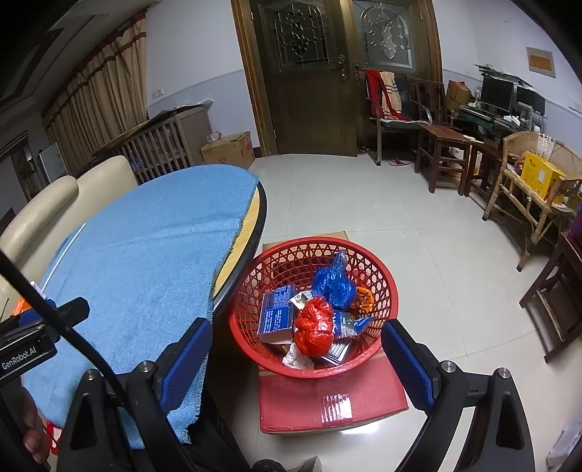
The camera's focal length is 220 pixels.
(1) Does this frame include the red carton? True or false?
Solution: true
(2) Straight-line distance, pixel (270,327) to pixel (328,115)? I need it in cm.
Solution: about 235.3 cm
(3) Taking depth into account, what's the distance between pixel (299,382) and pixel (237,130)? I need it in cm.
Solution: about 272.2 cm
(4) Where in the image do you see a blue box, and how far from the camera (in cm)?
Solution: (276,314), 33.5 cm
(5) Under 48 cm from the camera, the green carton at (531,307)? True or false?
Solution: I can't spot any green carton.
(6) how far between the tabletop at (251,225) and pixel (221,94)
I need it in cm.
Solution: about 255.0 cm
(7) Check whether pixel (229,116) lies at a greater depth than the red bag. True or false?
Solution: true
